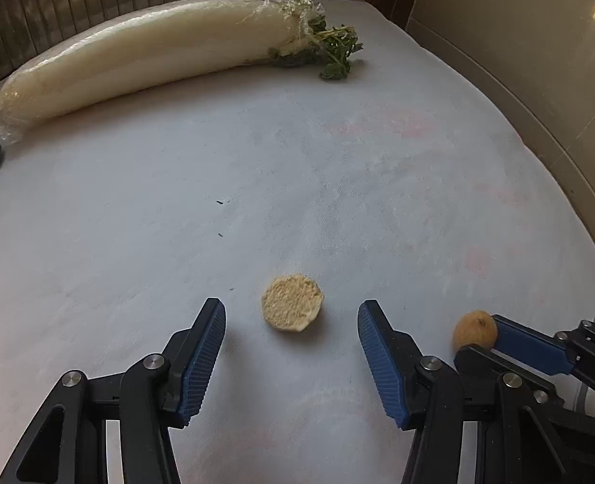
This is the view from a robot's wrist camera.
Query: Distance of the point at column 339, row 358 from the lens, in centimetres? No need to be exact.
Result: approx. 13 centimetres
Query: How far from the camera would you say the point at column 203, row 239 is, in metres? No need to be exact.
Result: approx. 0.15 metres
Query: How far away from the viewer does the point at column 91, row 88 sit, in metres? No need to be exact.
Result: approx. 0.16 metres
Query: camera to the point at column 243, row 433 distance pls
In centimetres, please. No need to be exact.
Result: approx. 11 centimetres
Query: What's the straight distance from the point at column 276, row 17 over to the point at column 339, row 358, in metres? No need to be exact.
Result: approx. 0.24 metres
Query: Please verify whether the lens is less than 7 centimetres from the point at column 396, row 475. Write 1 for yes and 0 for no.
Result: 0
